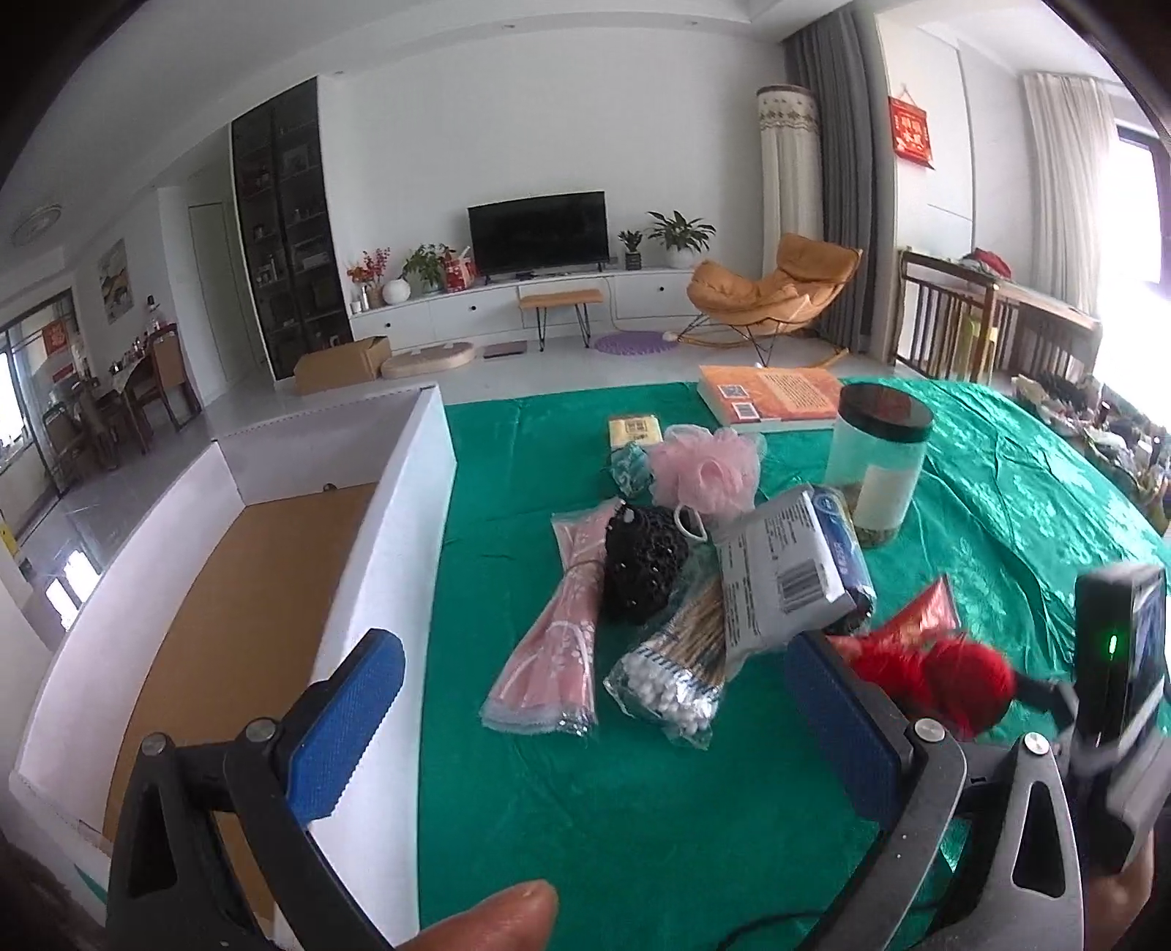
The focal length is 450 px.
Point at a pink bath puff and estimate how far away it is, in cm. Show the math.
Position in the image: (703, 469)
Endpoints: (648, 466), (759, 478)
Span in pixels = sqrt((759 - 648)**2 + (478 - 466)**2) = 112 px
Physical span ~ 9.2 cm
Depth = focal length * physical span / span in pixels = 450 * 9.2 / 112 = 37.0 cm
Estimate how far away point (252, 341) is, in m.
3.34
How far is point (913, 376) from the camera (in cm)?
196.5
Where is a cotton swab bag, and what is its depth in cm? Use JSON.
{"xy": [681, 659], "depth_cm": 24.2}
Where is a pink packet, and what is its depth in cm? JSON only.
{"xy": [557, 630], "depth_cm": 26.5}
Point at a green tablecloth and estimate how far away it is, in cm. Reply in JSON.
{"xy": [513, 476], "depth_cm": 47.0}
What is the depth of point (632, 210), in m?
2.45
